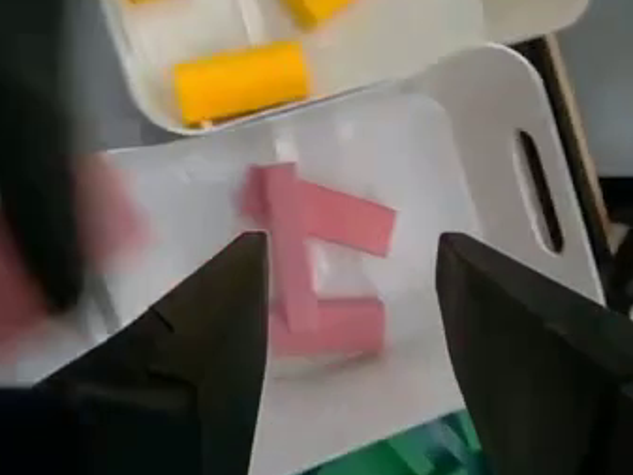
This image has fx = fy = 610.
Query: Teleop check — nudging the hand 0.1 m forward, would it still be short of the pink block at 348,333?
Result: Yes
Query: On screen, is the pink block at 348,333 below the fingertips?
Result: Yes.
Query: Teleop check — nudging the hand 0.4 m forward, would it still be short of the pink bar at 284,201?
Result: No
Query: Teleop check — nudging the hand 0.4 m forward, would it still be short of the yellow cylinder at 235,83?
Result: No
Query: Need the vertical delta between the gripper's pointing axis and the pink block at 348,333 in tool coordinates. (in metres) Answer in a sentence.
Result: Measured in the wrist cam image, the pink block at 348,333's vertical distance from the end effector's aim line is 0.130 m down.
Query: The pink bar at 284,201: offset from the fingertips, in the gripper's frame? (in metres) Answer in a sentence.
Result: In gripper coordinates, the offset from the fingertips to the pink bar at 284,201 is 0.012 m to the left, 0.066 m down and 0.177 m forward.
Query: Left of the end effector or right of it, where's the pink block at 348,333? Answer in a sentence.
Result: Relative to the end effector, the pink block at 348,333 falls on the right.
